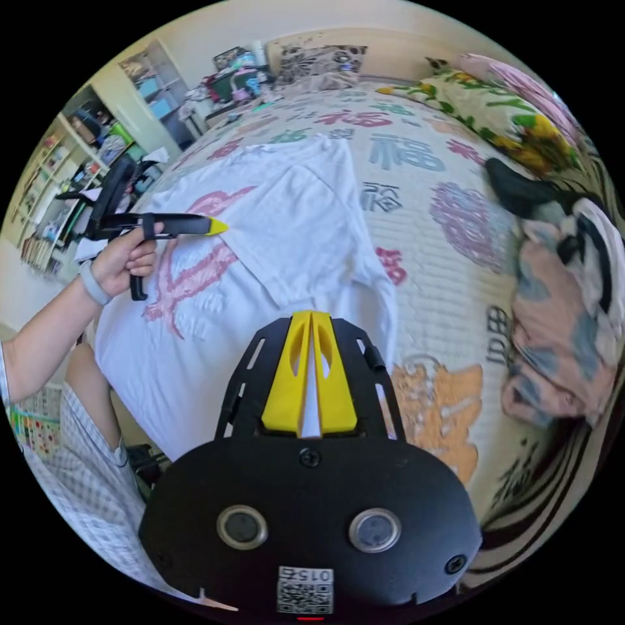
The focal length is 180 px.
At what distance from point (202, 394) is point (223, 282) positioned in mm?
147

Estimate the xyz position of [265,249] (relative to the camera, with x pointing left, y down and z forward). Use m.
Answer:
(0.065, -0.091, 0.229)

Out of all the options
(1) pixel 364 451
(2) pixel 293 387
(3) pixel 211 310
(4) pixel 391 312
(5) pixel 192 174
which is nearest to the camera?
(1) pixel 364 451

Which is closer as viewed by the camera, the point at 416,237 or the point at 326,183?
the point at 416,237

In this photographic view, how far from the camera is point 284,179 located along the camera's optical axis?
269mm

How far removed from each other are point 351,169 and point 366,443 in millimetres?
356

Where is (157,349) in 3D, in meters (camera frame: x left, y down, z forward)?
(0.249, 0.051, 0.226)

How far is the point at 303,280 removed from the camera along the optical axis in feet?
0.674

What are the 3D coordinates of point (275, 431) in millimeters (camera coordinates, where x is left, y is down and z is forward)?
(14, 41, 58)

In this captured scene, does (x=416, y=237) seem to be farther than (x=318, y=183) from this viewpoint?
No

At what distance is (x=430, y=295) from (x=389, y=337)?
0.071m

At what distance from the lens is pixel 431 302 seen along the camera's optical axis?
174 millimetres

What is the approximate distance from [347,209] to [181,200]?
443 mm

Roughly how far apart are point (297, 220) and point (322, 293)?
119 millimetres

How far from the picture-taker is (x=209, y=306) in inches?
8.65

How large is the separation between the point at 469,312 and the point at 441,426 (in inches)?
4.97

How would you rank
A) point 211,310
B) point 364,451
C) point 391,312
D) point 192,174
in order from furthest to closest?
1. point 192,174
2. point 211,310
3. point 391,312
4. point 364,451

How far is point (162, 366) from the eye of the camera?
216 millimetres

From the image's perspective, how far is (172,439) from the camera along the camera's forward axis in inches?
7.27

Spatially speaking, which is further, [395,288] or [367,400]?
[395,288]

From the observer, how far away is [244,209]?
10.39 inches

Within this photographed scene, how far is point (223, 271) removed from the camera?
0.752 ft

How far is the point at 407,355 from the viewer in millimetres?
165
